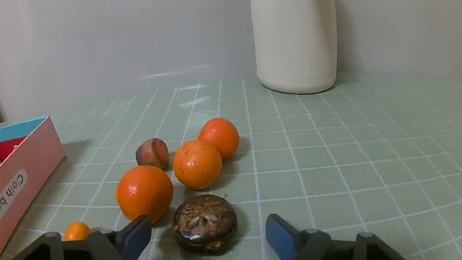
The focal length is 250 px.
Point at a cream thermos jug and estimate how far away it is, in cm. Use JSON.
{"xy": [293, 10], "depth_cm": 26.6}
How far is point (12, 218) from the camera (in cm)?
18.4
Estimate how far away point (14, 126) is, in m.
0.269
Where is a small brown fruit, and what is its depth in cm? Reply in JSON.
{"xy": [152, 152], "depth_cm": 21.7}
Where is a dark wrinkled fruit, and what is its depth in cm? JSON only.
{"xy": [205, 224], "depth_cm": 14.5}
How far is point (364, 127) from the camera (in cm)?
24.6
